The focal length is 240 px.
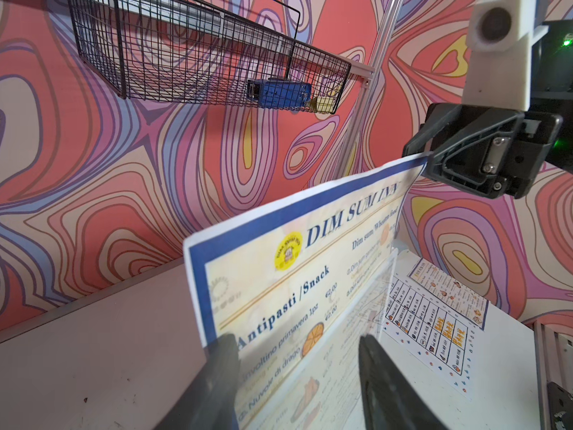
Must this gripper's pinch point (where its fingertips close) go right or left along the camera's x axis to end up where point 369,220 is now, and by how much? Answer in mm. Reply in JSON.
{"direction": "right", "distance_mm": 48}

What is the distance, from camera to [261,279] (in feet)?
0.306

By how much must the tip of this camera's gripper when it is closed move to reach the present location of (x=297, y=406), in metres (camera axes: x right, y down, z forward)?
(0.003, 0.072, 0.068)

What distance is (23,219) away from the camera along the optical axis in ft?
1.205

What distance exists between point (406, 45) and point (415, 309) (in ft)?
2.361

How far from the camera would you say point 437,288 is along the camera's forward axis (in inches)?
26.62

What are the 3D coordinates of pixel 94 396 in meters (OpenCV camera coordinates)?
(-0.269, 0.237, 0.351)

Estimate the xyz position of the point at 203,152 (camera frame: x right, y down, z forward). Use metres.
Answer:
(-0.179, -0.127, 0.528)

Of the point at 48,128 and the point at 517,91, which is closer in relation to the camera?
the point at 517,91

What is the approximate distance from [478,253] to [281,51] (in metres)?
0.770

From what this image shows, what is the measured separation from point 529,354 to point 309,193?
2.634ft

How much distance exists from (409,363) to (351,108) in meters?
0.723

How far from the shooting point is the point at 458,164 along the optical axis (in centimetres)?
19.7

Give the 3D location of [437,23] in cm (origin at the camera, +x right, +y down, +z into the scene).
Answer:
(42.4, -50.2, 64.7)

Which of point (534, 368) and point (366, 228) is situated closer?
point (366, 228)

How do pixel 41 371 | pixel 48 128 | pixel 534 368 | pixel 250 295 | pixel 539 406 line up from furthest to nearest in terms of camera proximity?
pixel 534 368 > pixel 539 406 > pixel 41 371 > pixel 48 128 > pixel 250 295

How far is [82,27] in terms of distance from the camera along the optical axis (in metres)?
0.274

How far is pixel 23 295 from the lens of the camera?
41.0 cm

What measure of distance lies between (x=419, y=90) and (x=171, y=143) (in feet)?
2.338

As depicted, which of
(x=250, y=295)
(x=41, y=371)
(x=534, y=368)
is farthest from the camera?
(x=534, y=368)

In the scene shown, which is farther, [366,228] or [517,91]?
[517,91]

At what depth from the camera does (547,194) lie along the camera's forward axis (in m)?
0.575

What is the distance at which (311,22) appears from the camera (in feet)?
1.832

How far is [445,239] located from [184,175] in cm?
79.6

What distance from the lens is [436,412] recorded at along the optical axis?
1.365ft

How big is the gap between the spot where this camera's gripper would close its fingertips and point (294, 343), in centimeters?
3.7

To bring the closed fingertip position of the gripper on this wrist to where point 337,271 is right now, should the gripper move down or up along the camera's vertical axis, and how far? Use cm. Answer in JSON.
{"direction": "up", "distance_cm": 1.8}
